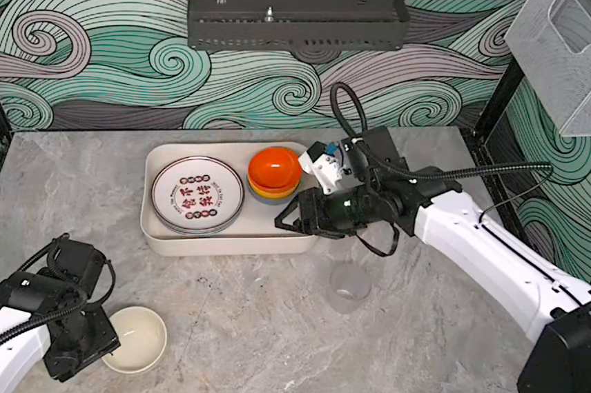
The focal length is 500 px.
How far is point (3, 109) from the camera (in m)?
1.235
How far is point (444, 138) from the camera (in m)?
1.270
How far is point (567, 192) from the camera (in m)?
0.996
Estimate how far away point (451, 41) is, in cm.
110.9
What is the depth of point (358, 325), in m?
0.923
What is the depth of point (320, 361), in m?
0.885
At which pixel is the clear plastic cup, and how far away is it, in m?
(348, 289), 0.965 m
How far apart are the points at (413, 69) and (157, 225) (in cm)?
68.4
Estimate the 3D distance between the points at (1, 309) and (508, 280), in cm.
52.2
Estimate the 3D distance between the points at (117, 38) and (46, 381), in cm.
69.9
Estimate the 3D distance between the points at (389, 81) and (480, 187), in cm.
32.1
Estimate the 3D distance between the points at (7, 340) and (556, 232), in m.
1.040
